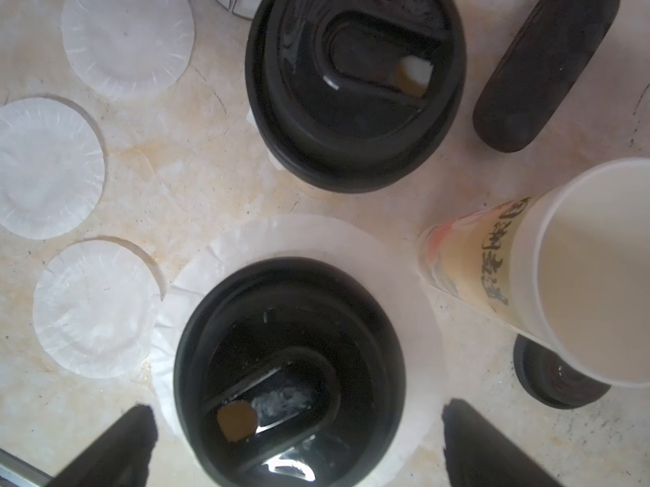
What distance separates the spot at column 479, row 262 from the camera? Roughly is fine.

About 19cm.

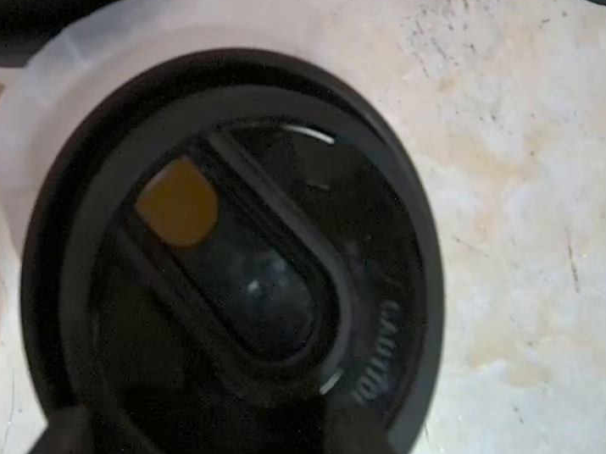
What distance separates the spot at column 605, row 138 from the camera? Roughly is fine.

About 36cm.

